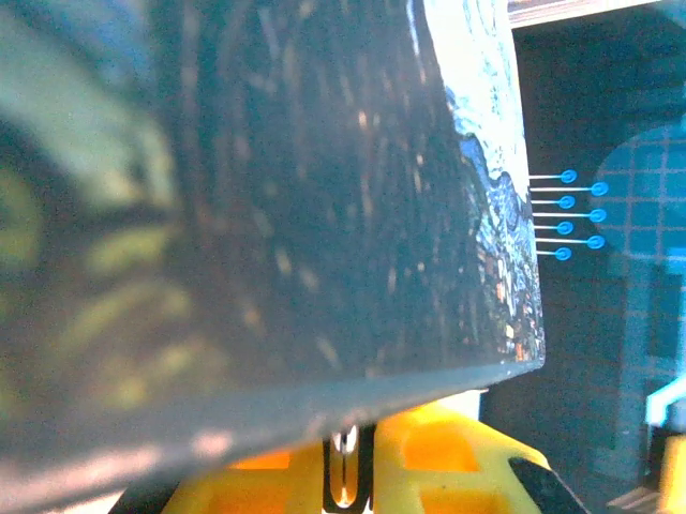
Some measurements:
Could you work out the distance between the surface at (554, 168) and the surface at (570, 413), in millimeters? approx. 346mm
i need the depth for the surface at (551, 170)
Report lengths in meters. approx. 0.601m
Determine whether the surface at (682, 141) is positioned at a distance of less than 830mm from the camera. yes
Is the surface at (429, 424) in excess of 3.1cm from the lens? yes
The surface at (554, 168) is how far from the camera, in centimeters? approx. 59.9cm
